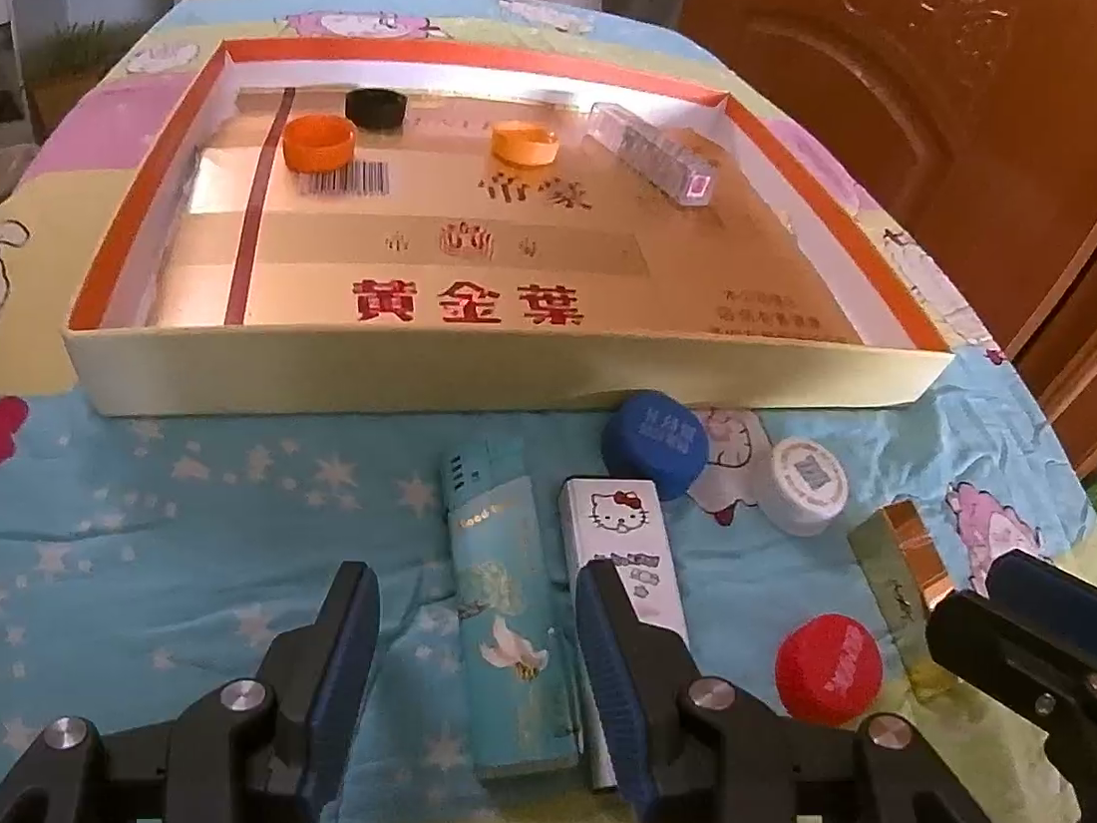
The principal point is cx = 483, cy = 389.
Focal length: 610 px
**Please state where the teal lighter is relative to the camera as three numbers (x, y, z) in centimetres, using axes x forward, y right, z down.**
(12.7, 0.6, 4.3)

